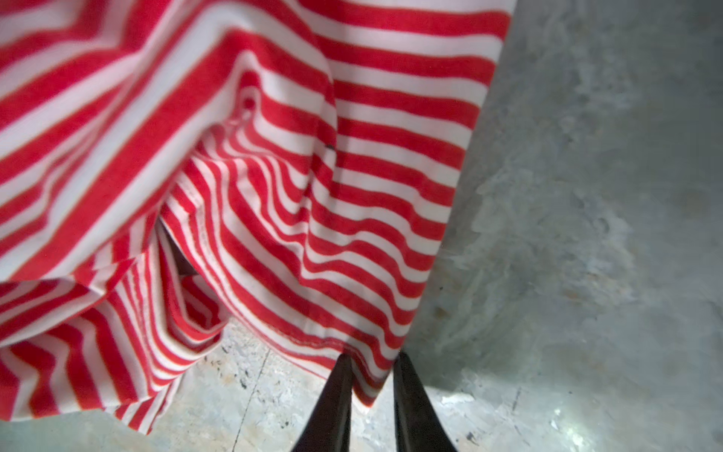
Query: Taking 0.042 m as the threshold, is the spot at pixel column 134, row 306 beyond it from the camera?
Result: Yes.
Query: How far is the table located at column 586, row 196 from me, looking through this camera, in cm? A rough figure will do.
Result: 7 cm.
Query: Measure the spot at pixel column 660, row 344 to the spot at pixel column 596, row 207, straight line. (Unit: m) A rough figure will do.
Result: 0.04 m.
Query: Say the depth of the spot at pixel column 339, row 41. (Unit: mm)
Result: 65 mm.
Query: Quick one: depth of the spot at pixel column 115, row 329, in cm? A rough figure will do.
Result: 11 cm.
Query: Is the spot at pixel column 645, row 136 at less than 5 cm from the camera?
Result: No.
